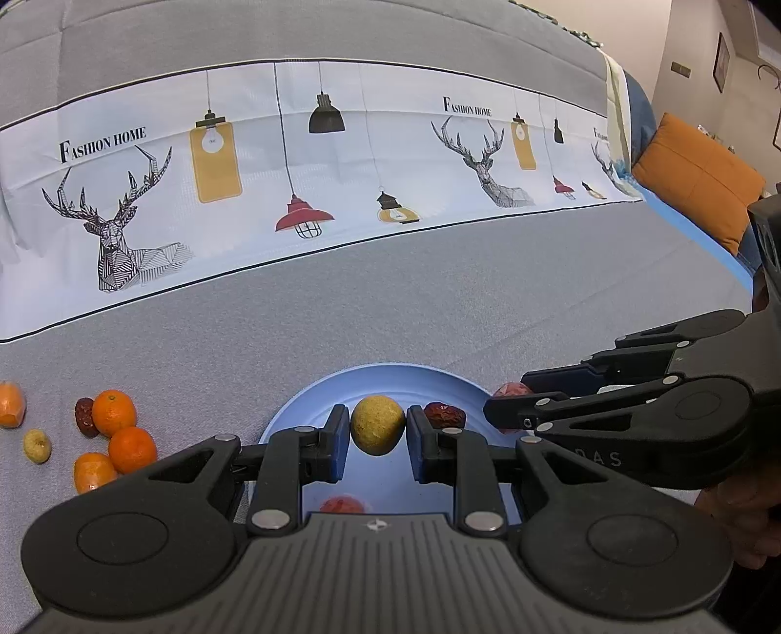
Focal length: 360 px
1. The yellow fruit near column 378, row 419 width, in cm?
2.2
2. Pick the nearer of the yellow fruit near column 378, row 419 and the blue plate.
yellow fruit
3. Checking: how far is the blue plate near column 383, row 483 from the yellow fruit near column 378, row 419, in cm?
11.1
